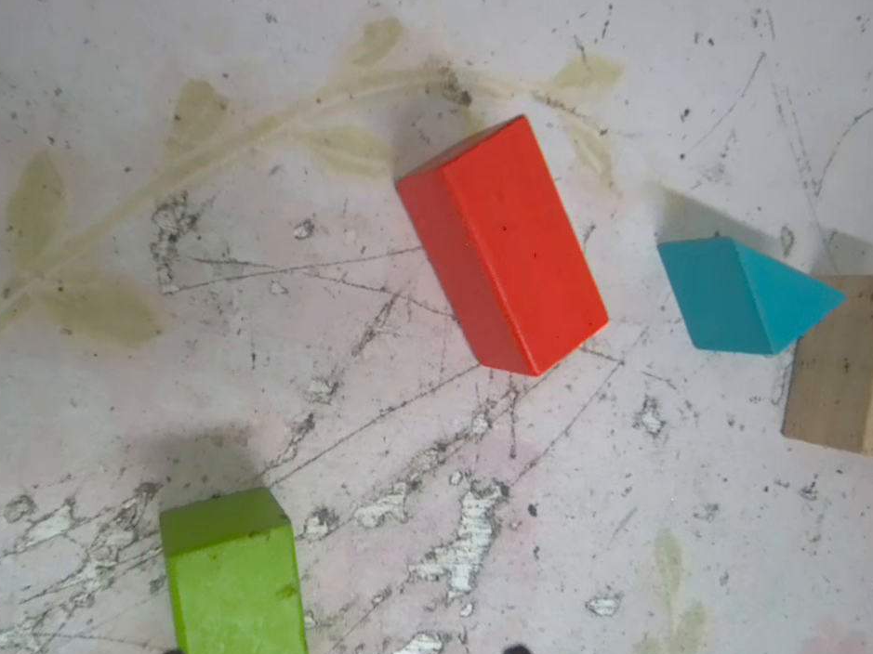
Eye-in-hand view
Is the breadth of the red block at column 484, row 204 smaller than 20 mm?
No.

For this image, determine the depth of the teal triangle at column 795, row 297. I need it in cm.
The depth is 20 cm.

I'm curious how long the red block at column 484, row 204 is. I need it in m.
Roughly 0.06 m.

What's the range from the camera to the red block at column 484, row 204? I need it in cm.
Approximately 16 cm.

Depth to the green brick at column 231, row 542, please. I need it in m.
About 0.14 m from the camera.

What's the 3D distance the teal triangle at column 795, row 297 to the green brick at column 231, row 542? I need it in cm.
That's roughly 19 cm.

